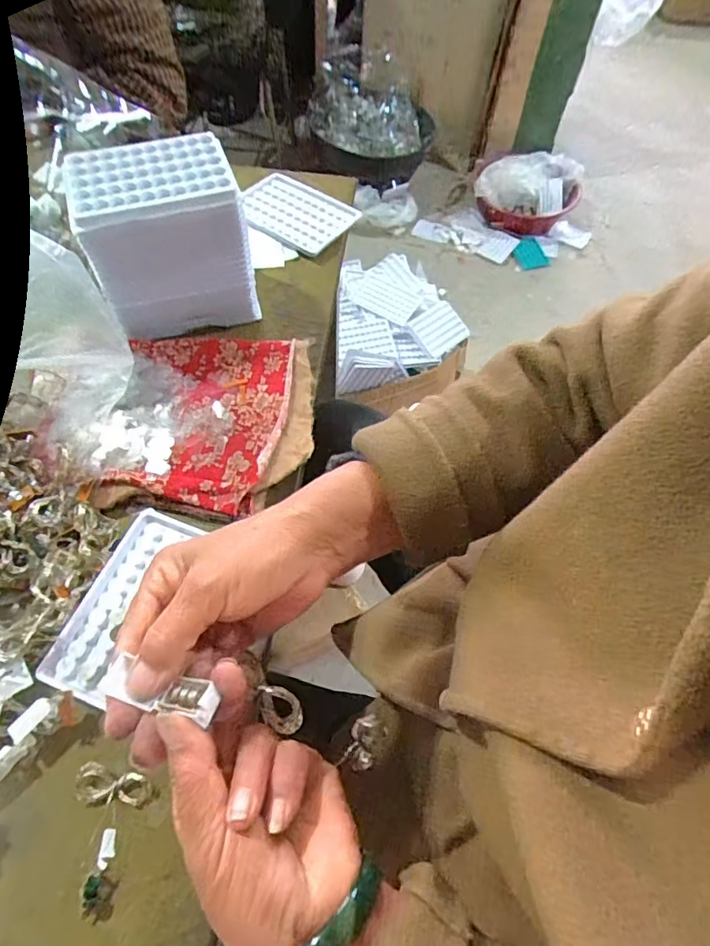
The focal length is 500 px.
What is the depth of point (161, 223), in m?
0.394
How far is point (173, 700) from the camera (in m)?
0.230
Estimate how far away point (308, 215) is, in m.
0.564
